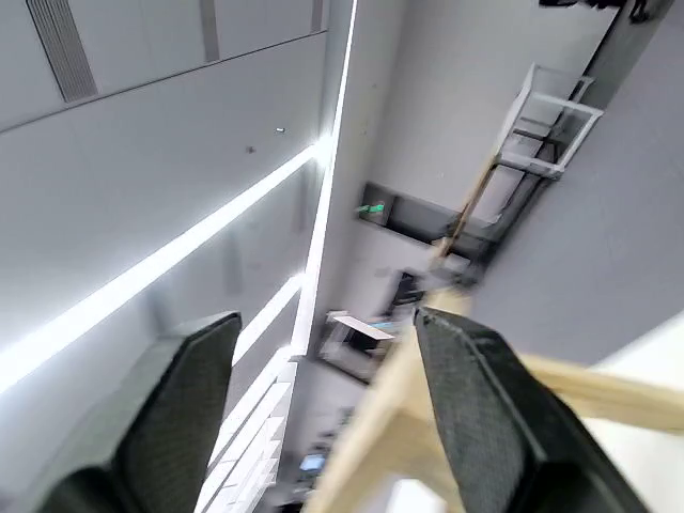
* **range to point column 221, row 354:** 0.09 m
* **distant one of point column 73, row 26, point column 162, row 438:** point column 73, row 26
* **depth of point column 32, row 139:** 1.31 m
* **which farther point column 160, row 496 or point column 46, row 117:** point column 46, row 117
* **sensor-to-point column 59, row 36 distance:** 1.24 m
